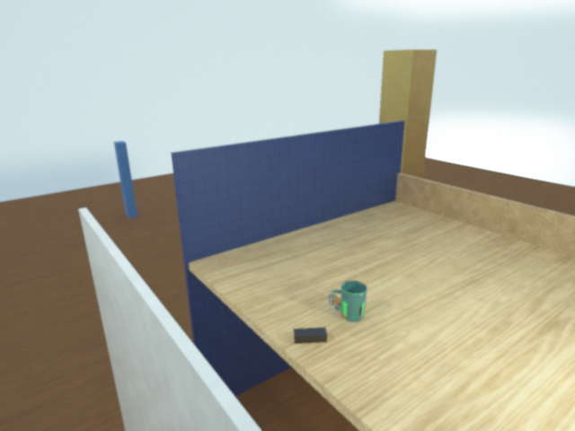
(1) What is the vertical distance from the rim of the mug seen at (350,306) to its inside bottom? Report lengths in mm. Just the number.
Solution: 86
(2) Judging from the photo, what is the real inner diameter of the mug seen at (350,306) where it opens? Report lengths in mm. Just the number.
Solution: 68
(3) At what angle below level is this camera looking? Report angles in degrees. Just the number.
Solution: 21
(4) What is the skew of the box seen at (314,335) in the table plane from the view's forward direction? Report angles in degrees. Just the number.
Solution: 87
